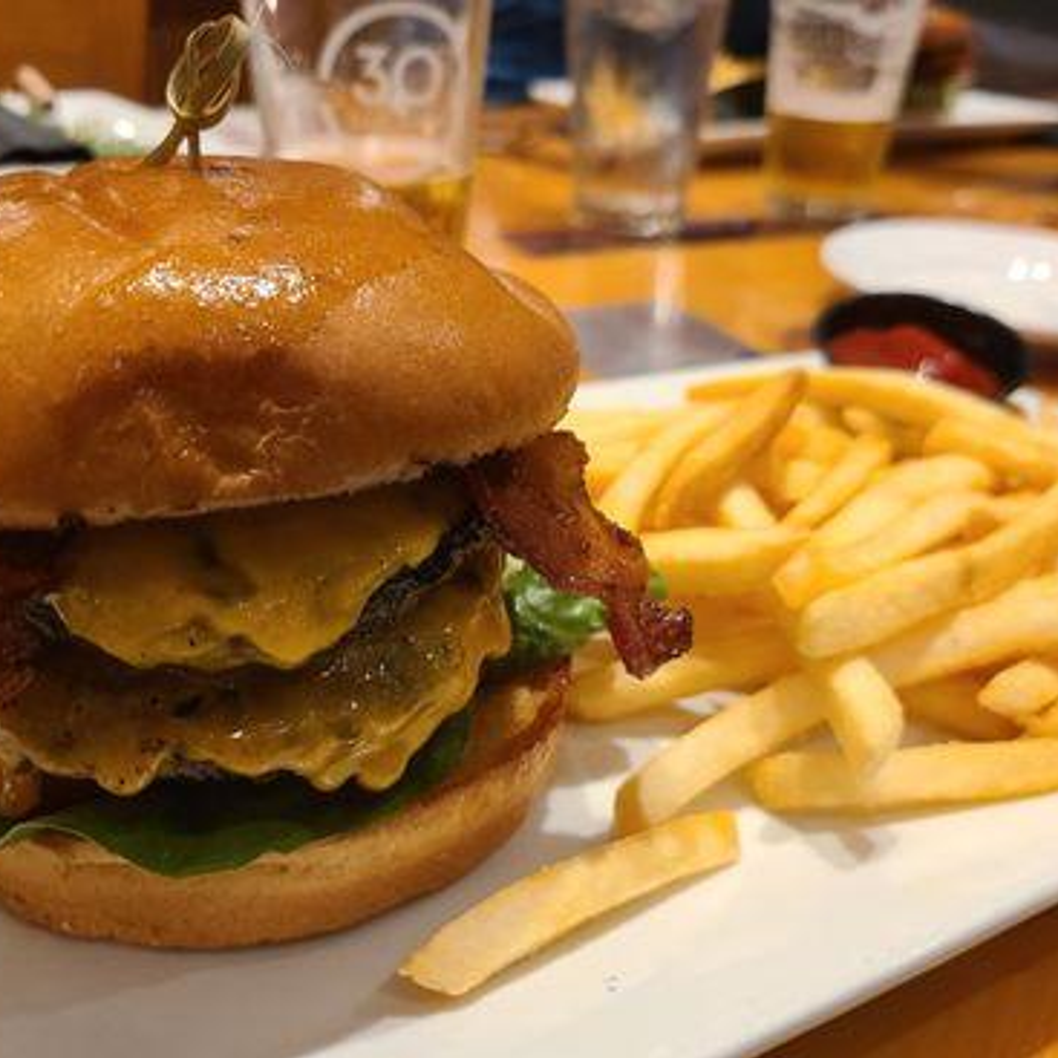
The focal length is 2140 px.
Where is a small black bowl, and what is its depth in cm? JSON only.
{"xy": [938, 321], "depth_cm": 61.6}
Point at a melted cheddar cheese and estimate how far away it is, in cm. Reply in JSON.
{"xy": [269, 704], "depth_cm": 36.1}
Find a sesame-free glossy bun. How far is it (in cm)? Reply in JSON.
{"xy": [162, 344], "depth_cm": 33.5}
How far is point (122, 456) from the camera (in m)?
0.334
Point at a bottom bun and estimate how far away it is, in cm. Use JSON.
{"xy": [309, 869], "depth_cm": 36.9}
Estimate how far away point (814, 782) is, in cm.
41.0
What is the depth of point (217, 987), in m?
0.367
